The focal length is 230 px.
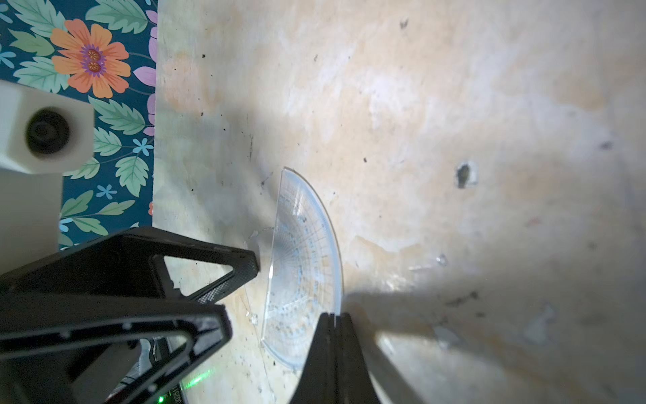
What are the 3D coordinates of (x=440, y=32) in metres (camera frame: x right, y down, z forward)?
(0.033, -0.047, 0.069)

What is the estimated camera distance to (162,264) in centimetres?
12.6

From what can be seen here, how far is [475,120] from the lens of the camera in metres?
0.063

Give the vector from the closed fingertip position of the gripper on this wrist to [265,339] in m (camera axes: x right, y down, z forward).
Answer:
(-0.043, 0.034, 0.049)

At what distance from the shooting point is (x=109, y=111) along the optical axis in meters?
0.422

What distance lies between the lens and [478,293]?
6.4 centimetres

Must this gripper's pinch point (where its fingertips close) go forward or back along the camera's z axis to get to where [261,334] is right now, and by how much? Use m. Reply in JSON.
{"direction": "forward", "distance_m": 0.052}

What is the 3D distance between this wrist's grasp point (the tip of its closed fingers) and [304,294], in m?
0.026

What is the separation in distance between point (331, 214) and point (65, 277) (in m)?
0.111

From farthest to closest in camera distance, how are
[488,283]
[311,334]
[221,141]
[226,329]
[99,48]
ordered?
[99,48]
[221,141]
[311,334]
[226,329]
[488,283]

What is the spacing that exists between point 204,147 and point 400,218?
0.210m

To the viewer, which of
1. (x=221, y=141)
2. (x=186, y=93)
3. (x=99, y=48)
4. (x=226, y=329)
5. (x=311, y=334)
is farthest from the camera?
(x=99, y=48)

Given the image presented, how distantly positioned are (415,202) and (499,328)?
0.039 m

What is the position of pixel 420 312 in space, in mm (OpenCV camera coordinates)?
(29, 36, 75)

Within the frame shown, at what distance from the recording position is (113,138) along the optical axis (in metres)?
0.436

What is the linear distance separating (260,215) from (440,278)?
110 mm

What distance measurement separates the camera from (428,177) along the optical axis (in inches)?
2.84

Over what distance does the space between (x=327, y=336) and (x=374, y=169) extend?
58 millimetres

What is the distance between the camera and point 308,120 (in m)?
0.111

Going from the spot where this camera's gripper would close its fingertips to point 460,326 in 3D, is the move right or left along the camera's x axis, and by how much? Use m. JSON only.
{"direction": "right", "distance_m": 0.037}

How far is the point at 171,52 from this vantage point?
0.977 feet

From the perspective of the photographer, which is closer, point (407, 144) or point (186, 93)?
point (407, 144)

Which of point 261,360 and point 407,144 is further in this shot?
point 261,360

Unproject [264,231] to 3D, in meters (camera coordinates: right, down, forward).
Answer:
(-0.042, 0.020, 0.142)

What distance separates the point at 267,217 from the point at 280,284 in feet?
0.124

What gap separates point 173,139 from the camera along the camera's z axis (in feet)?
0.988

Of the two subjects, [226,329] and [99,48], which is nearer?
[226,329]
